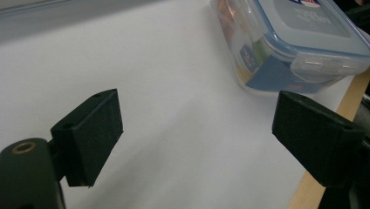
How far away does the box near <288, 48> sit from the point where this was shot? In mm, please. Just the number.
150
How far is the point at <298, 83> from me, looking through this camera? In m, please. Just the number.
0.195
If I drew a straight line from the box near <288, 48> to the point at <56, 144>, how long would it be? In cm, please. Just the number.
16.4
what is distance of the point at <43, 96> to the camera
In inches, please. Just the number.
5.8
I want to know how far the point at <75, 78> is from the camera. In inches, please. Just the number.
6.4
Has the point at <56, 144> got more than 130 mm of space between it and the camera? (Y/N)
N
